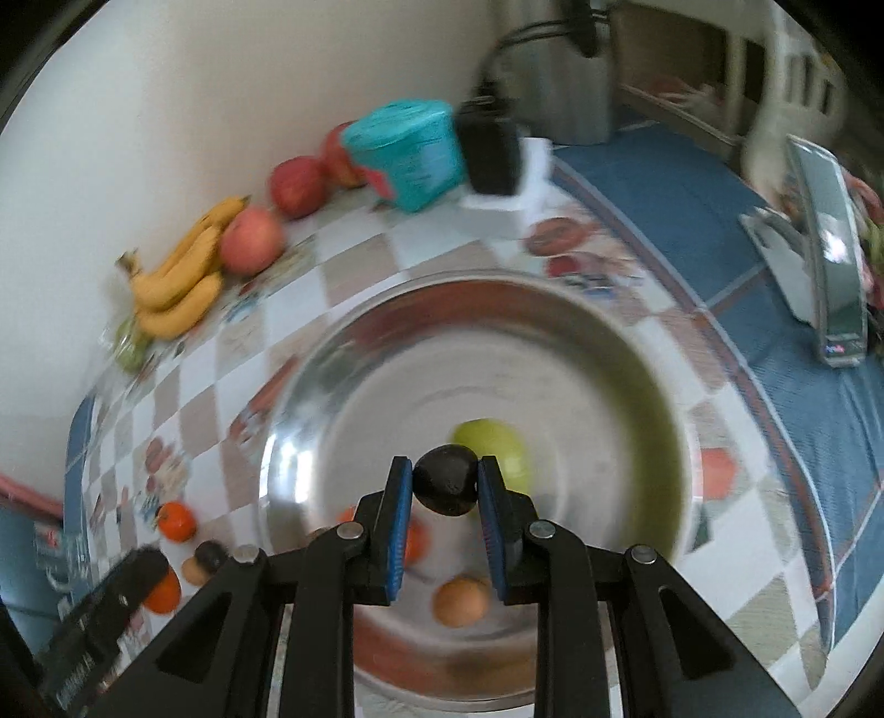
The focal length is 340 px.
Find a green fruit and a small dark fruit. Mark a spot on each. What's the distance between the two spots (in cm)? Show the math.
Green fruit: pixel (497, 442), depth ≈ 14.5 cm
Small dark fruit: pixel (446, 488), depth ≈ 11.5 cm
Gap across the image ≈ 2.5 cm
Depth gap = 14.5 − 11.5 = 3.0 cm
Total distance = √(gap across the image² + depth gap²) = √(2.5² + 3.0²) = 3.9 cm
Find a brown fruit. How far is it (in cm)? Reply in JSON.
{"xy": [461, 602], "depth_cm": 13.2}
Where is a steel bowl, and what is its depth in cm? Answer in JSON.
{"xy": [652, 386], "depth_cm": 13.6}
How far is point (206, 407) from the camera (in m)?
0.26
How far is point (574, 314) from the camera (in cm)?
16.6
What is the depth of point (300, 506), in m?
0.18
